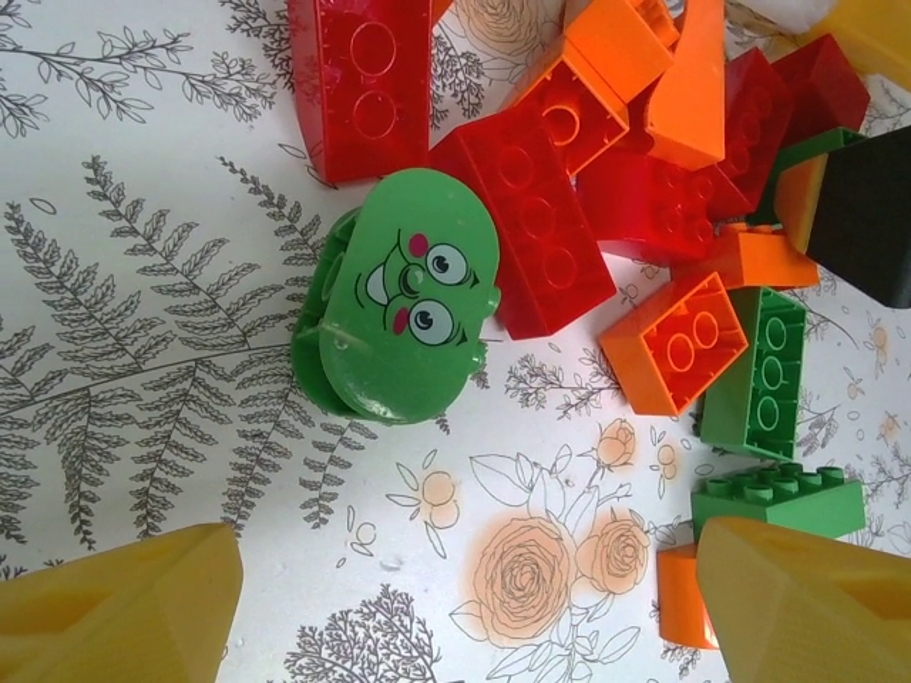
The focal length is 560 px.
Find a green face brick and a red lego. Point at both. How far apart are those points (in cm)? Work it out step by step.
Green face brick: pixel (387, 349), depth ~ 12.7 cm
Red lego: pixel (359, 53), depth ~ 13.8 cm
Offset across the image ~ 7.4 cm
Depth offset = 13.8 - 12.7 = 1.1 cm
Distance = sqrt(offset across the image**2 + depth offset**2) = sqrt(7.4**2 + 1.1**2) = 7.5 cm
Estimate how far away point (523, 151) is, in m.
0.162
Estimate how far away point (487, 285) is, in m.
0.142
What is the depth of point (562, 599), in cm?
18.4
